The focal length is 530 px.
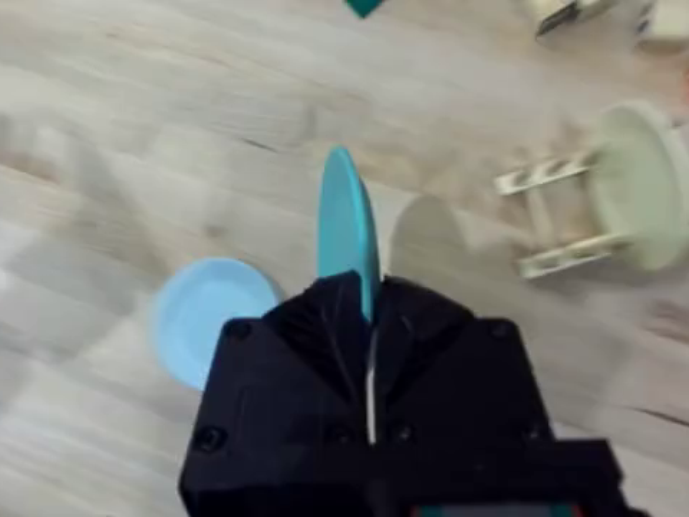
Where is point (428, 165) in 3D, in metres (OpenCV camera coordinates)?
(0.070, -0.077, 0.433)

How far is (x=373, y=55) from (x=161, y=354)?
31.4 centimetres

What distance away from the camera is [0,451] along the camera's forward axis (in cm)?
48.9

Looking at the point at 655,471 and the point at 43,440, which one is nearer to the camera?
the point at 655,471

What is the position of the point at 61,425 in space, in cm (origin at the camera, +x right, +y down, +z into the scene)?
(-25.3, 14.9, 48.1)

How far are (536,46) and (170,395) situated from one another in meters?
0.43

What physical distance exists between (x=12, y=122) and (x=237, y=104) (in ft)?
0.73

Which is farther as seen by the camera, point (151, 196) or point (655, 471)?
point (151, 196)

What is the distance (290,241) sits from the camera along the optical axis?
0.45 metres

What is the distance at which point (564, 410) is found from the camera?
411 mm

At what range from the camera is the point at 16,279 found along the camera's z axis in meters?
0.49

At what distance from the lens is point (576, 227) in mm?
411

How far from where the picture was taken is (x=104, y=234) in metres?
0.48

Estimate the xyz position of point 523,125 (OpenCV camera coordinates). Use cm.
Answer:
(14.5, -10.8, 42.0)

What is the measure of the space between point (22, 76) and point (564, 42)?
19.25 inches

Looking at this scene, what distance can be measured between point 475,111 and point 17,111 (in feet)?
1.38

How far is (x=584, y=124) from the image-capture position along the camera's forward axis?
411mm

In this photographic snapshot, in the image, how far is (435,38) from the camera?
17.08 inches

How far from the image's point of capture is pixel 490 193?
1.389 feet

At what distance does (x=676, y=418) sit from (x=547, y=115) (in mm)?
258

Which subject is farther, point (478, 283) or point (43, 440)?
point (43, 440)
